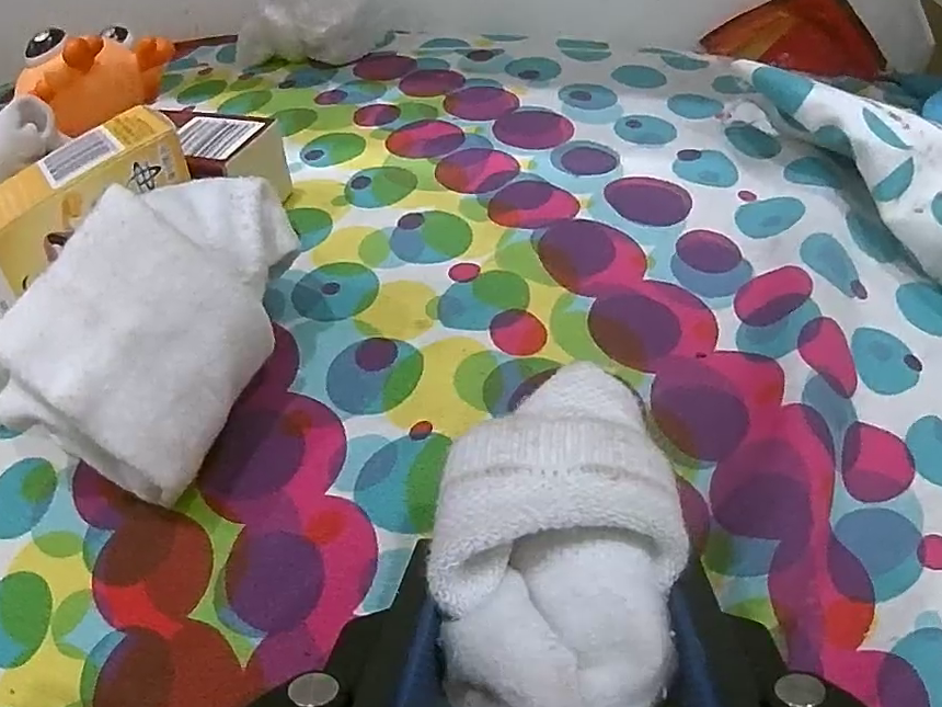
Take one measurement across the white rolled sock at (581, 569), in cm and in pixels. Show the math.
True size ≈ 4.2 cm
Endpoints: (432, 597), (692, 550)
Size in the image = √((692 − 432)² + (597 − 550)²) = 264 px
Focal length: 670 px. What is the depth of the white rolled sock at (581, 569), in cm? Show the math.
Depth = focal length × true size / size in the image = 670 × 4.2 / 264 = 10.7 cm
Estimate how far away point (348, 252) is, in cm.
18.9
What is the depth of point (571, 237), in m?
0.20
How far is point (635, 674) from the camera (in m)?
0.09
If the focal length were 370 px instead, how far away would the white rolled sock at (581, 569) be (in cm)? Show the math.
Depth = focal length × true size / size in the image = 370 × 4.2 / 264 = 5.9 cm
